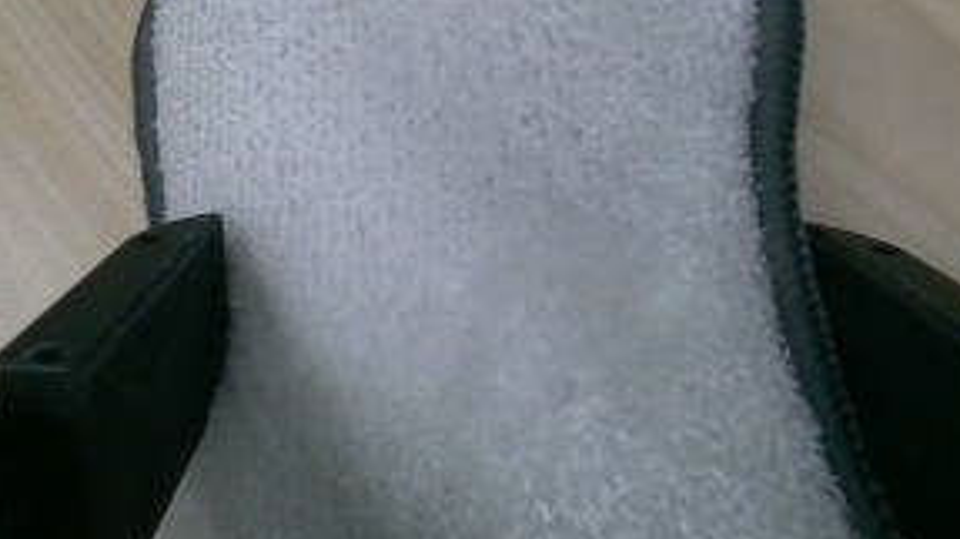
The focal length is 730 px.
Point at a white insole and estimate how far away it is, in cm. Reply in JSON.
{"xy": [476, 219], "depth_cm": 9.0}
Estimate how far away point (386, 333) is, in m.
0.087
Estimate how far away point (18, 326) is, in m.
0.114
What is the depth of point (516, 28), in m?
0.097
